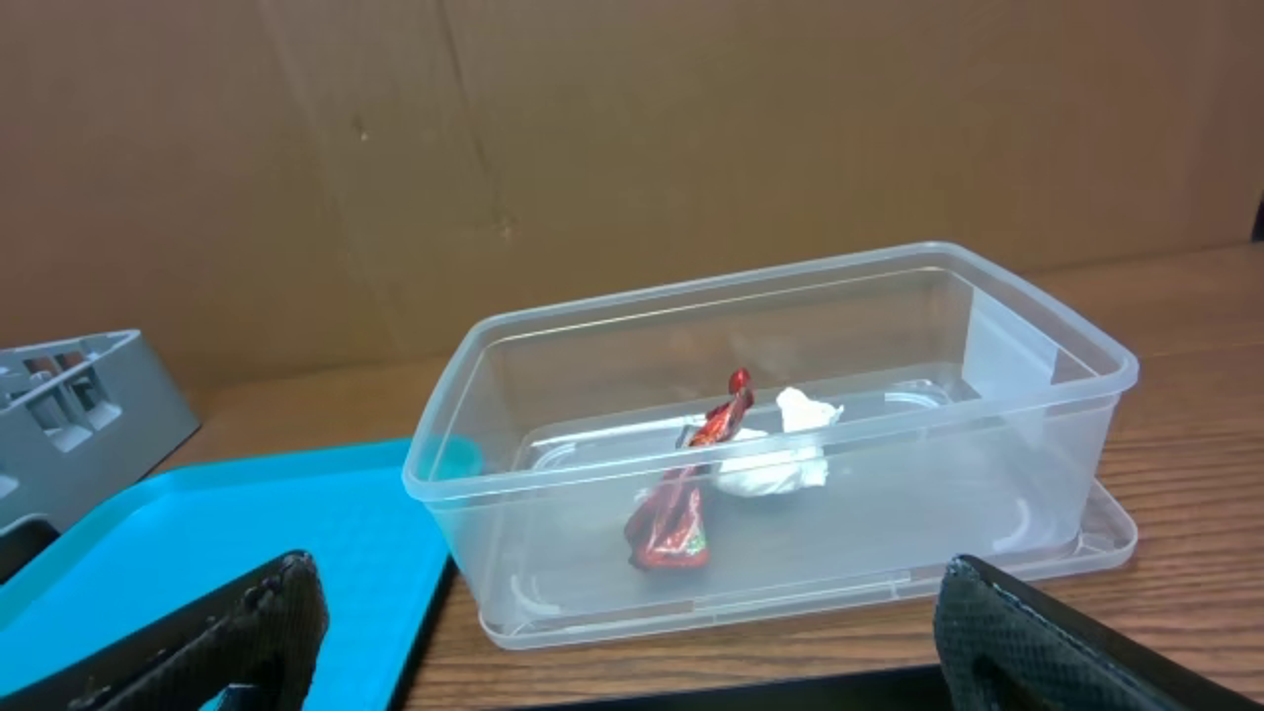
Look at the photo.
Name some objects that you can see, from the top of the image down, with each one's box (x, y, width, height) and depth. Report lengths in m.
1. clear plastic container: [403, 243, 735, 405], 0.258 m
2. clear plastic lid: [403, 243, 735, 261], 0.448 m
3. gray plastic basket: [0, 330, 199, 201], 0.502 m
4. red plastic wrapper: [624, 367, 130, 202], 0.279 m
5. white crumpled tissue: [715, 387, 128, 111], 0.264 m
6. blue tray: [0, 440, 448, 269], 0.445 m

